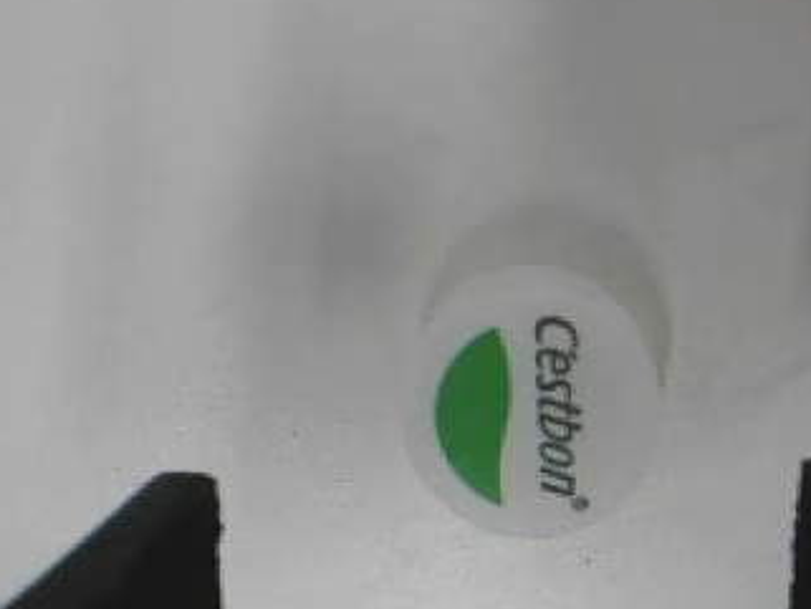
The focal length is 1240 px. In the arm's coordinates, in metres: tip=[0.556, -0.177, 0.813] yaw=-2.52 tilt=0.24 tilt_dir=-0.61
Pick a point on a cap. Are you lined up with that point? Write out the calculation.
Cap: at (536, 397)
Going straight down, the gripper lands at: (521, 483)
Error right in the picture ≈ 0.002 m
Error up in the picture ≈ 0.010 m
Picture right, in the arm's axes = (cos(yaw), sin(yaw)) = (cos(-2.52), sin(-2.52)) = (-0.813, -0.582)
Picture up, in the arm's axes = (-sin(yaw), cos(yaw)) = (0.582, -0.813)
Move = error right * picture right + error up * picture up = 0.002 * (-0.813, -0.582) + 0.010 * (0.582, -0.813) = (0.004, -0.009) m
New position = tip + move = (0.556, -0.177) + (0.004, -0.009) = (0.560, -0.186) m
Length of the move = sqrt(0.004^2 + (-0.009)^2) = 0.010 m
Lined up (within 0.02 m)? 0.010 < 0.02, so yes
